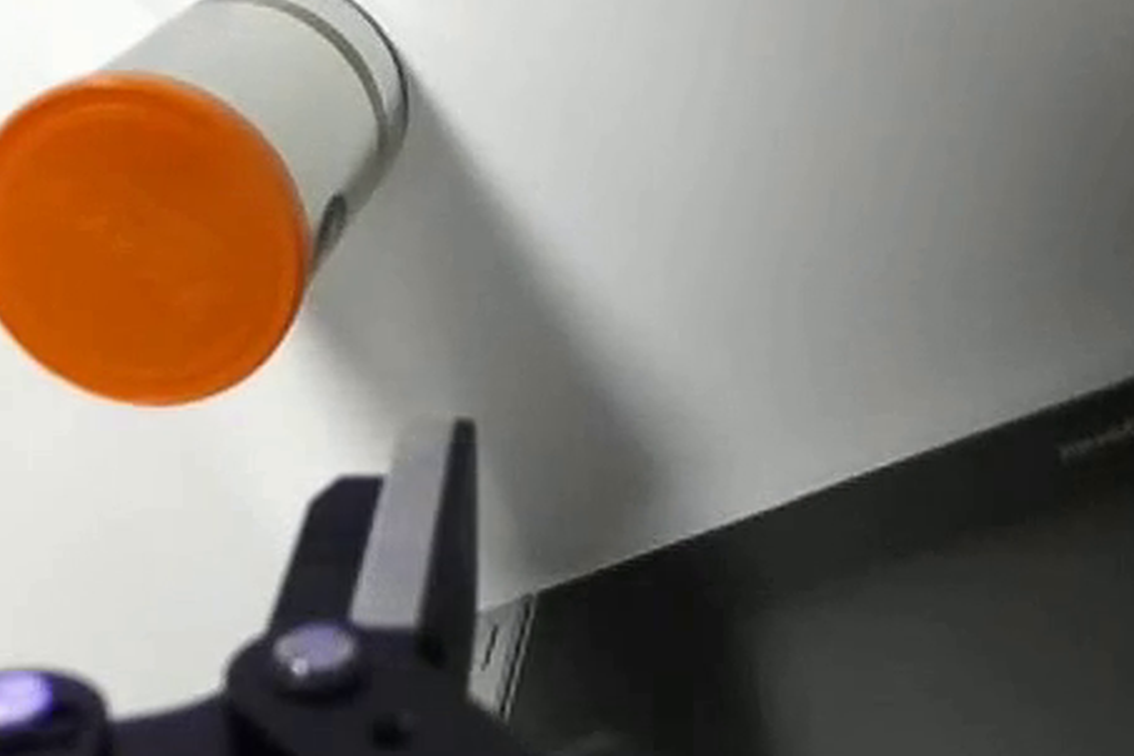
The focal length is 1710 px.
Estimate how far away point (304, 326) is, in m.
0.526
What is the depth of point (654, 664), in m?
0.463
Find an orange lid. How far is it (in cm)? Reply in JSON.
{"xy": [133, 189], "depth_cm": 37.3}
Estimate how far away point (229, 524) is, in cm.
55.5
